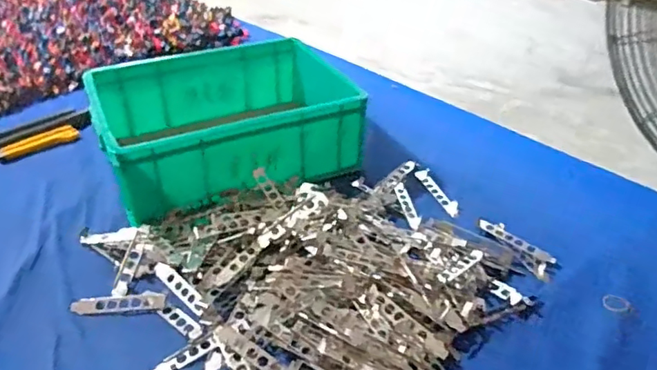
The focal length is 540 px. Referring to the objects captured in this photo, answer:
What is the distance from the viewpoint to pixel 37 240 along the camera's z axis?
803 millimetres

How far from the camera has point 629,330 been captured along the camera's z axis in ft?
2.141

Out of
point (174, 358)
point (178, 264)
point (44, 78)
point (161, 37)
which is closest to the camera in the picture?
point (174, 358)

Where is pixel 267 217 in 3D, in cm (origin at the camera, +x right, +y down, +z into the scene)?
(-8.8, 4.7, 77.6)

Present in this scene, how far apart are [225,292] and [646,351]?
0.514m

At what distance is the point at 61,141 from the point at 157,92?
21.1cm

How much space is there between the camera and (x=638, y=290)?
0.714 meters

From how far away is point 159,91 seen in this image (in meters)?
1.020

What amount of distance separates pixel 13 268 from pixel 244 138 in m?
0.370

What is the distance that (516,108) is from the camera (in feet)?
9.129

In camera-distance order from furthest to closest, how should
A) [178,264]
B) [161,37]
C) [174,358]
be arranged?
[161,37] → [178,264] → [174,358]

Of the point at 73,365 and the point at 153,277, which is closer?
the point at 73,365

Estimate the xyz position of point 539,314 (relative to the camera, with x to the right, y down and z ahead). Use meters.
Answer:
(0.268, 0.164, 0.675)

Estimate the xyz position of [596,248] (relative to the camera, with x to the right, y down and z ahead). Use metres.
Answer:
(0.408, 0.097, 0.810)

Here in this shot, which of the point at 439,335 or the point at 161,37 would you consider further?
the point at 161,37

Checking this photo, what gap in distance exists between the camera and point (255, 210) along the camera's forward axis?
0.781 m

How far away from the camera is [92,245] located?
78.5 cm

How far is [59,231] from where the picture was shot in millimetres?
822

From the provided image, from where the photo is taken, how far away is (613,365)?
61.1 centimetres

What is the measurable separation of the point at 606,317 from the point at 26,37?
152.0cm

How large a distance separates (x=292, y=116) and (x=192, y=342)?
0.375 m

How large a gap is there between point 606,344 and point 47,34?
4.992 ft
